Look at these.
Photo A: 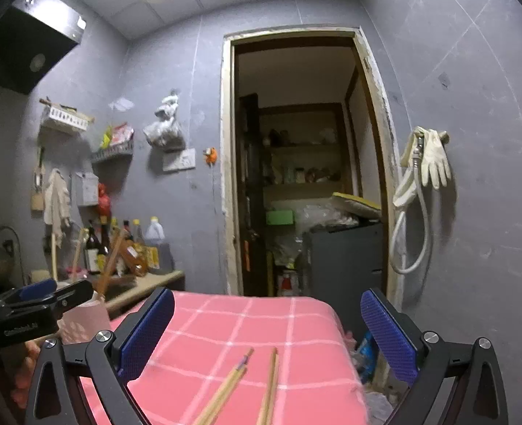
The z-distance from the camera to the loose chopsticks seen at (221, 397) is 214 mm.
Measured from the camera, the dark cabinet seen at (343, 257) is 1204 mm away.
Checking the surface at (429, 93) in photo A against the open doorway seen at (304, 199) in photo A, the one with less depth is the surface at (429, 93) in photo A.
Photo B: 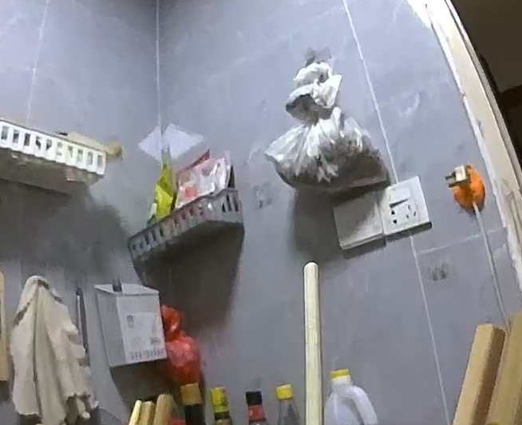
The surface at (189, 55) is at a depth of 1334 mm.
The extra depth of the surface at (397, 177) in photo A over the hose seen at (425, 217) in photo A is 152 mm.
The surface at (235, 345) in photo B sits 988 mm from the camera.
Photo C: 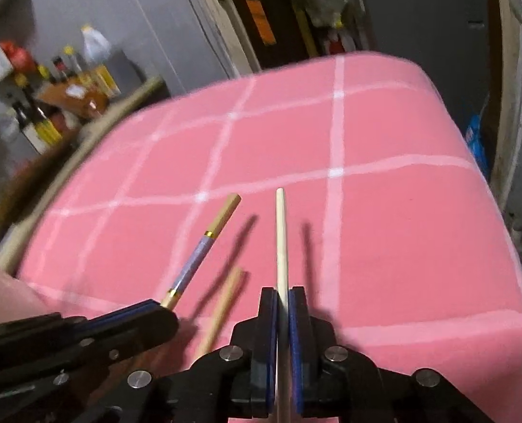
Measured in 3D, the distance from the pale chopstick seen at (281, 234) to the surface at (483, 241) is 109 mm.
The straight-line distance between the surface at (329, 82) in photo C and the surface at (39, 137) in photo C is 911 mm.
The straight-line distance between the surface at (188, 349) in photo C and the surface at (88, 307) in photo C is 112 mm.
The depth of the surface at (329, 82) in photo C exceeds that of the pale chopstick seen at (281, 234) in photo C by 124 mm.
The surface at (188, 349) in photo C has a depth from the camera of 146 mm.
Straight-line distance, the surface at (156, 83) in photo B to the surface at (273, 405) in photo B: 959 mm.
